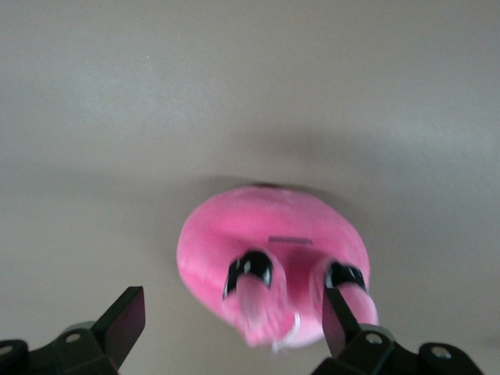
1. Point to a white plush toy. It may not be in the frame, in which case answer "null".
null
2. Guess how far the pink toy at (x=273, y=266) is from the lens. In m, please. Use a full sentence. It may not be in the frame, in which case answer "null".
The pink toy at (x=273, y=266) is at a depth of 0.209 meters.
